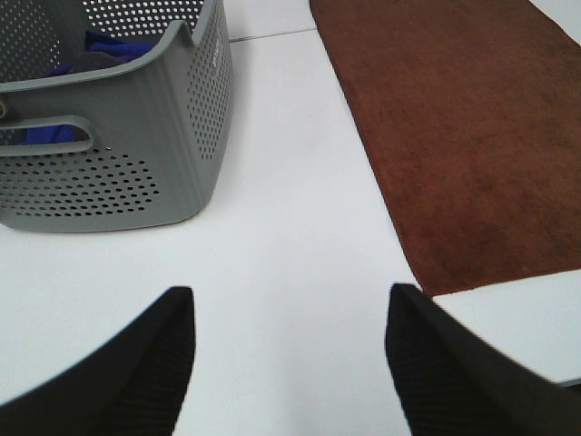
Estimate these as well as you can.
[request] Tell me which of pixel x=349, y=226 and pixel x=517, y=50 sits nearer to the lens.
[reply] pixel x=349, y=226
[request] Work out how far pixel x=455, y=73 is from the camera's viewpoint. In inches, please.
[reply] approximately 23.6 inches
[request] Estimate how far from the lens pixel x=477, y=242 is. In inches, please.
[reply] approximately 16.6 inches
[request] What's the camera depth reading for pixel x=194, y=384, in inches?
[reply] approximately 14.0 inches
